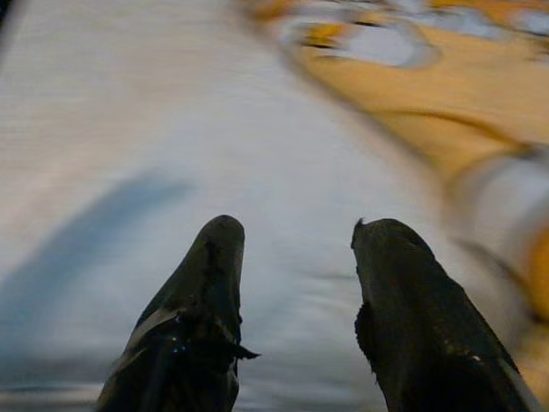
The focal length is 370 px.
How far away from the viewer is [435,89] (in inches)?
14.24

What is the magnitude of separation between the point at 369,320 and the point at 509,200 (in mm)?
233

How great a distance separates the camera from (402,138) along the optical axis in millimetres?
333

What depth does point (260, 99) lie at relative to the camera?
453 mm

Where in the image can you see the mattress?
(119,126)

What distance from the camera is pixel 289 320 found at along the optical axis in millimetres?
282

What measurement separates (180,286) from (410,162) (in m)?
0.30

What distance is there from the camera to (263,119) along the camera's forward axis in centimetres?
41.9

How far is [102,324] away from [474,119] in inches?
13.68

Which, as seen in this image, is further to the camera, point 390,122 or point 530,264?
point 390,122

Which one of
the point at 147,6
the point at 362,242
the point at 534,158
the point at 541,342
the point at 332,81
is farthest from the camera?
the point at 147,6

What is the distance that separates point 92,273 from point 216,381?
0.889ft

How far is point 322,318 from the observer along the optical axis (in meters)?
0.28

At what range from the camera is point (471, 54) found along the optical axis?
1.456 ft

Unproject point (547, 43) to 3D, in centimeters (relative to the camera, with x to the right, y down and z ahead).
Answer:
(35.3, -21.1, 47.3)

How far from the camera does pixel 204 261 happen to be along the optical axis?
7.6 centimetres

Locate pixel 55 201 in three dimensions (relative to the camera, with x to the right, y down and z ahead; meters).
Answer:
(-0.212, -0.004, 0.350)

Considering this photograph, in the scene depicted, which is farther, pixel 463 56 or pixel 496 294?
pixel 463 56
